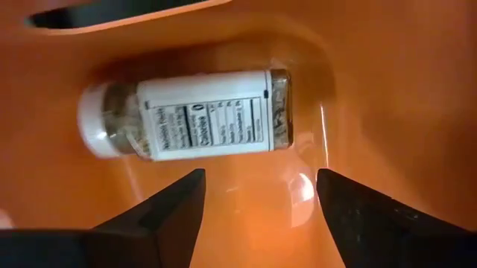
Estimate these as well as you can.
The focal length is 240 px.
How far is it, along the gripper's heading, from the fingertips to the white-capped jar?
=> 0.018 m
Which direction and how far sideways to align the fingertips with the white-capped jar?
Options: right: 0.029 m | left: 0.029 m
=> left: 0.029 m
